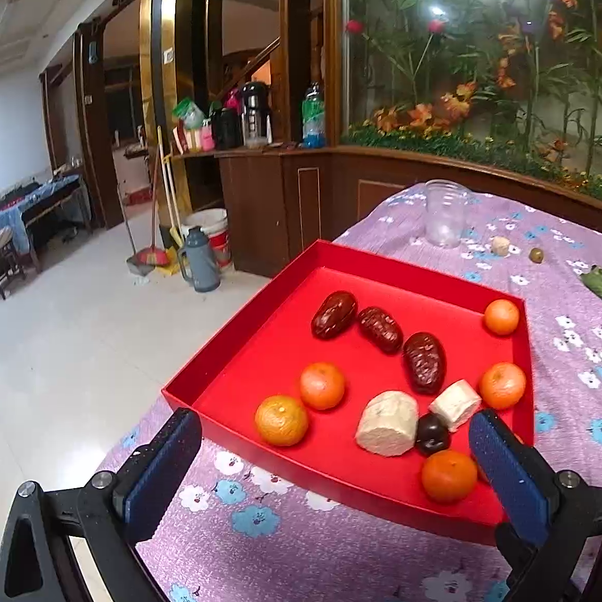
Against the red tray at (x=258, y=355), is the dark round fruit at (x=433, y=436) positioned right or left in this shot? Right.
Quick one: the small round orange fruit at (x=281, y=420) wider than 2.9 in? No.
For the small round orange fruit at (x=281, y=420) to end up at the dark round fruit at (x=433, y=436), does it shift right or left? Right.
